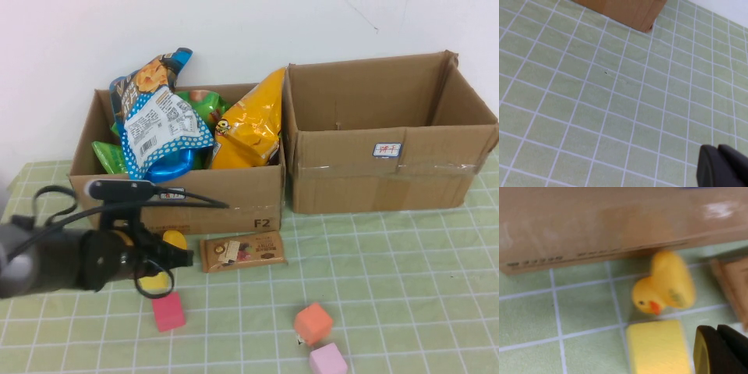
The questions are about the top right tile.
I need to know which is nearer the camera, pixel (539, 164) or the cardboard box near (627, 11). I'd say pixel (539, 164).
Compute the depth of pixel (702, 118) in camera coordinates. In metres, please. Pixel (702, 118) sits about 0.450 metres away.
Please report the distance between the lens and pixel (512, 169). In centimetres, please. Roughly 30.5 centimetres.
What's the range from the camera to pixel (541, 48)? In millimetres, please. The camera is 401 millimetres from pixel (541, 48).
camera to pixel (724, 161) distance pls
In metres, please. Its depth is about 0.097 metres.
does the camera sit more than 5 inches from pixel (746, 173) No.
